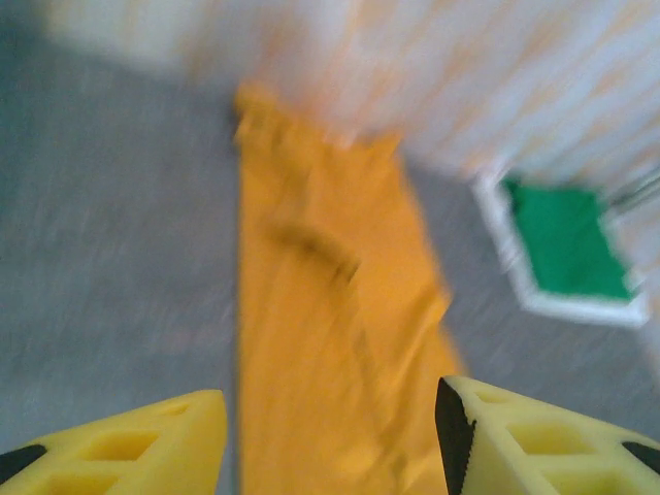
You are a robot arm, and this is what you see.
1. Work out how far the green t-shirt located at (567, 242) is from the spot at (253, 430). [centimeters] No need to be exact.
It comes to 56 cm.
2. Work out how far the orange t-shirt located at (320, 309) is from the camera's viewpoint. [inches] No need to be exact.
Looks like 15 in.
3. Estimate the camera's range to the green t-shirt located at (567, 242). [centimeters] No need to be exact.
That's 63 cm.
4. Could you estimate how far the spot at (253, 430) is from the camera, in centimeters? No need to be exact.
30 cm.
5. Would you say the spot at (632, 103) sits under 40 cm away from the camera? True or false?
False.
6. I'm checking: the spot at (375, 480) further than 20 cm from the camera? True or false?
True.
